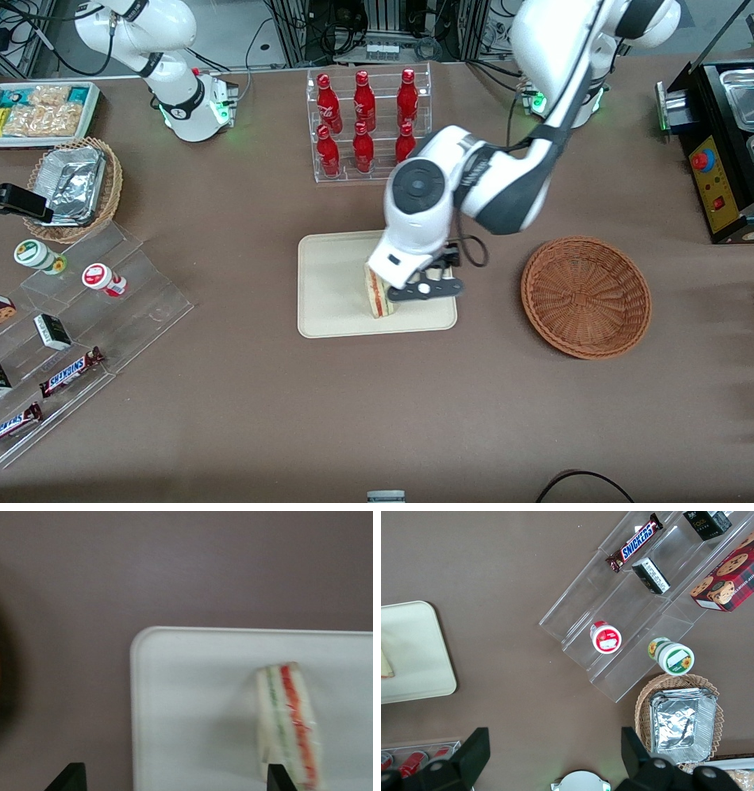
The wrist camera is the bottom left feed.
the sandwich @ (289, 726) distance from fingertips - 185 mm
